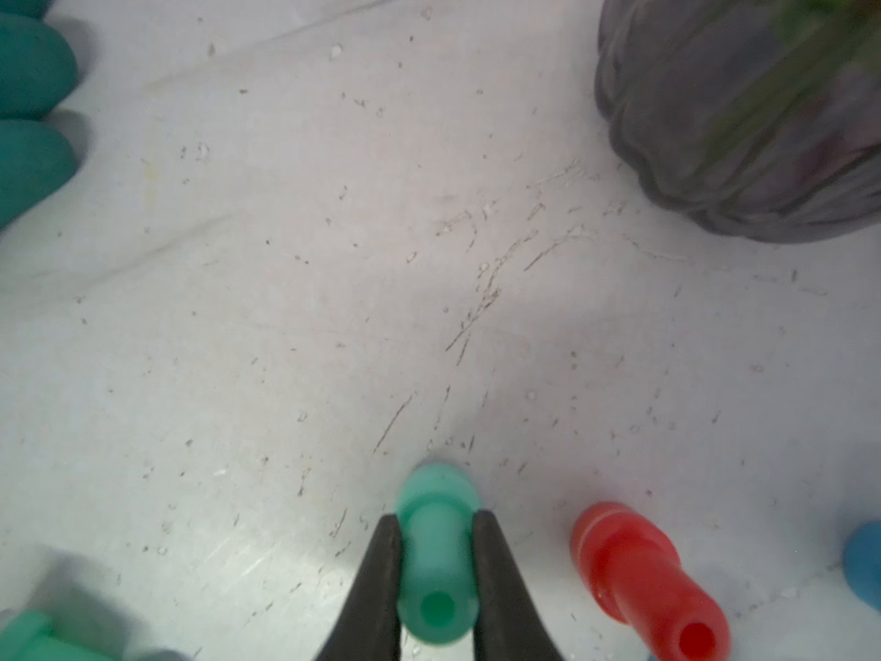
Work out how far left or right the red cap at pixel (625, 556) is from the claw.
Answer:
5.0 centimeters right, roughly.
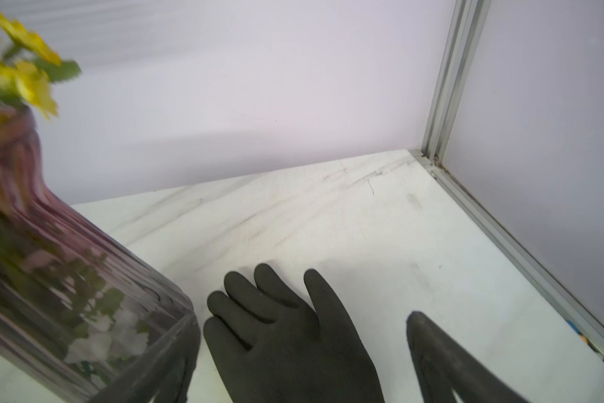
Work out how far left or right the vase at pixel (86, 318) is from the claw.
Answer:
13.5 centimeters left, roughly.
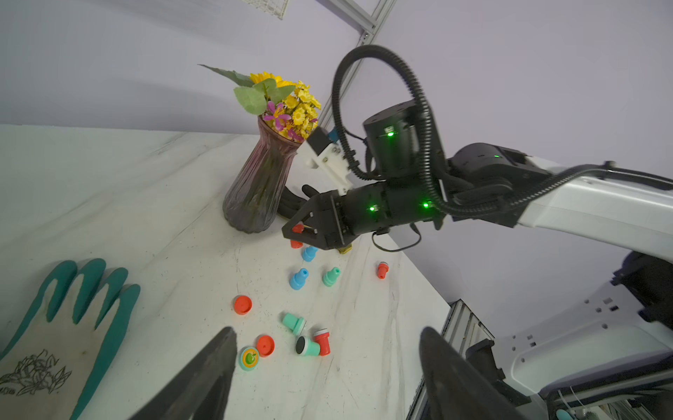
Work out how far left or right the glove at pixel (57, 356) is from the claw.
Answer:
27.6 centimeters left, roughly.
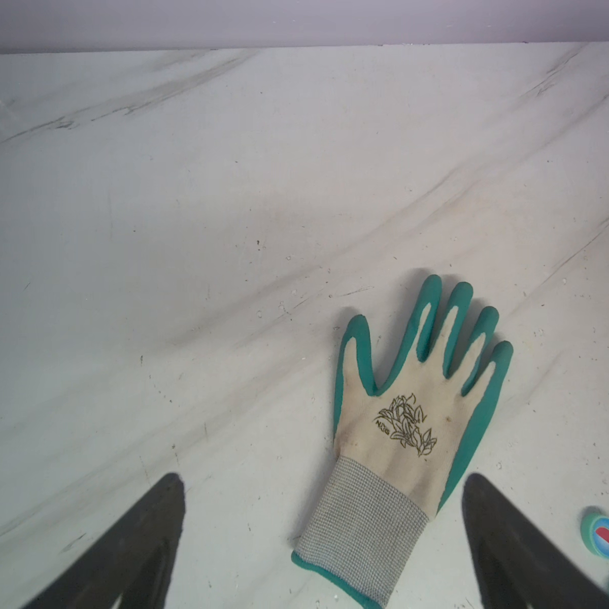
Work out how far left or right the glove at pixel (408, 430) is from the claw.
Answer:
6.0 centimeters right, roughly.
